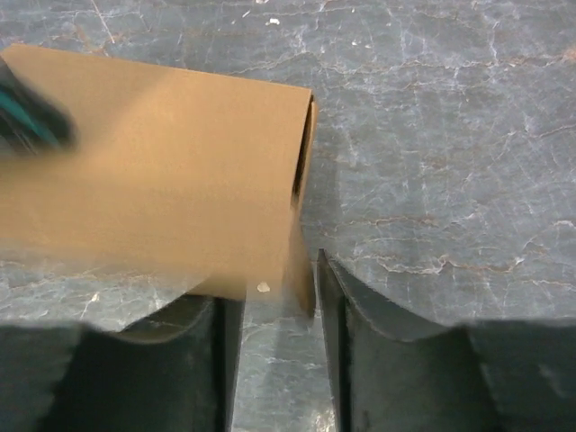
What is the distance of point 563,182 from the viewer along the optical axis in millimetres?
232

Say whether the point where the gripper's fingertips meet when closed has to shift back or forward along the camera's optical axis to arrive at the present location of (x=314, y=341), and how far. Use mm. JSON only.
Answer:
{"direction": "forward", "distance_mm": 49}

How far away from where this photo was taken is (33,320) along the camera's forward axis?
0.653 ft

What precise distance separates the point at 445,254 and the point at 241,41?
0.688ft

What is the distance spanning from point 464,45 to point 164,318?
29.3cm

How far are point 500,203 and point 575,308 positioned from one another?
7.3 cm

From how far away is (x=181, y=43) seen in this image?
0.26 m

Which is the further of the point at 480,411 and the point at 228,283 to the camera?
the point at 228,283

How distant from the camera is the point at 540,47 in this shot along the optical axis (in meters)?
0.27

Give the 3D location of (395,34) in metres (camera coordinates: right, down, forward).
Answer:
(0.084, -0.140, 0.269)

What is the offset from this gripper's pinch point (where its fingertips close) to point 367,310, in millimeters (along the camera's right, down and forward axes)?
(22, 5, -64)

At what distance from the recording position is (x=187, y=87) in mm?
186

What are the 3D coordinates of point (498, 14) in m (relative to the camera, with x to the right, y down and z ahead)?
(0.169, -0.161, 0.278)

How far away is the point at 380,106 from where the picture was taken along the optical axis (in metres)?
0.25

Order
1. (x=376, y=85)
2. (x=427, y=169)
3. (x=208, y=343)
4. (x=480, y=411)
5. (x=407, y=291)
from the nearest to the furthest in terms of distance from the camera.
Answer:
1. (x=480, y=411)
2. (x=208, y=343)
3. (x=407, y=291)
4. (x=427, y=169)
5. (x=376, y=85)

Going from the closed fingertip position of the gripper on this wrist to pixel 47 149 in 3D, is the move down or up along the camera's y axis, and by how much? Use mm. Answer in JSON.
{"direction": "up", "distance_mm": 43}

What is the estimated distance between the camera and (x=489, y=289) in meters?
0.21

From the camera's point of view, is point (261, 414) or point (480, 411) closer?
point (480, 411)

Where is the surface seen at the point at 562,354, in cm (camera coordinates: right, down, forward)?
(2.6, 1.3, 3.2)

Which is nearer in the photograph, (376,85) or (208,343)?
(208,343)

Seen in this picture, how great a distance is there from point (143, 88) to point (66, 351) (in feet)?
0.59

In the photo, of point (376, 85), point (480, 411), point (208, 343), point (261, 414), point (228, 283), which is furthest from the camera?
point (376, 85)

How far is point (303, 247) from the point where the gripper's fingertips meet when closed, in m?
0.06

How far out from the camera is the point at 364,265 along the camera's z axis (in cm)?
21.2

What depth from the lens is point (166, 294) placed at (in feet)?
0.67

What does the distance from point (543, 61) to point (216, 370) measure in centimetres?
31.7

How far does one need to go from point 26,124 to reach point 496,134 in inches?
10.52
